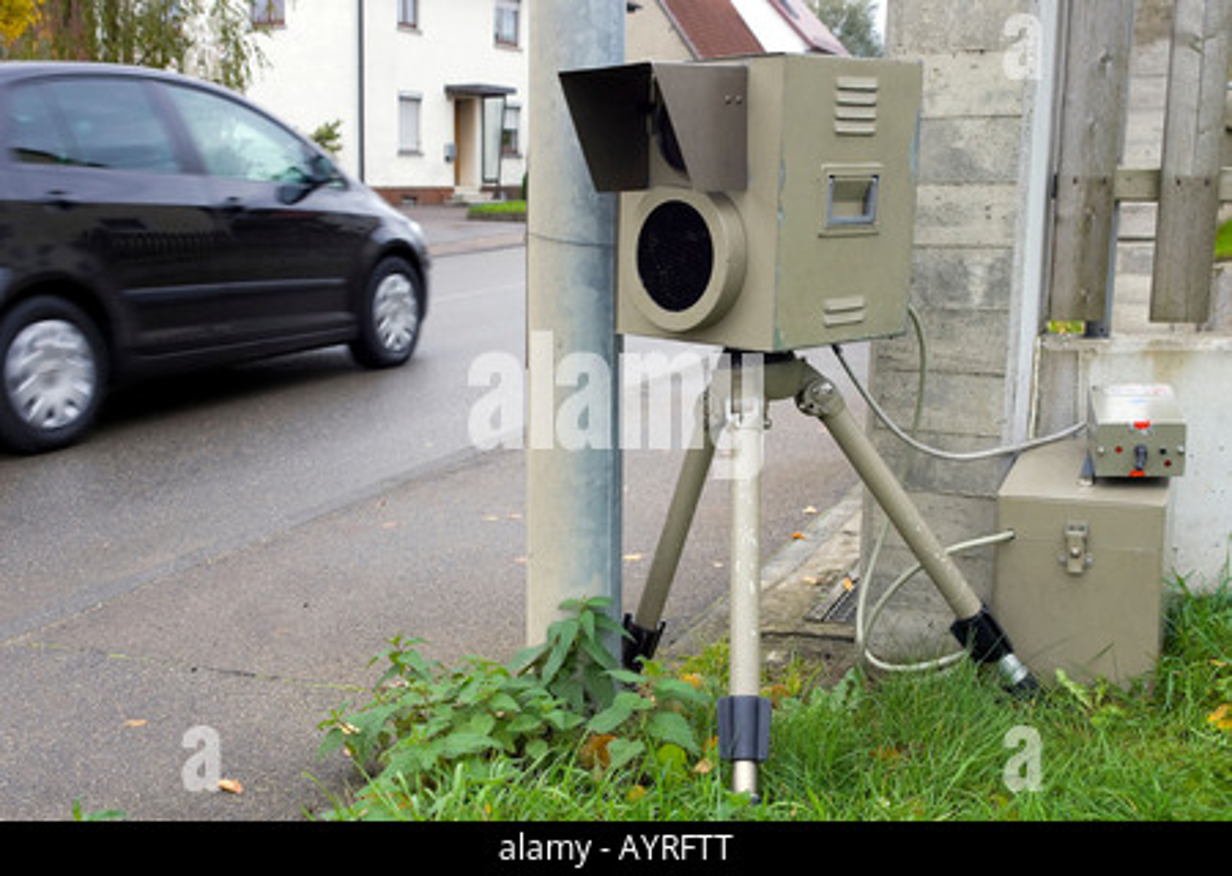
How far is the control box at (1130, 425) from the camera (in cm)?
402.3
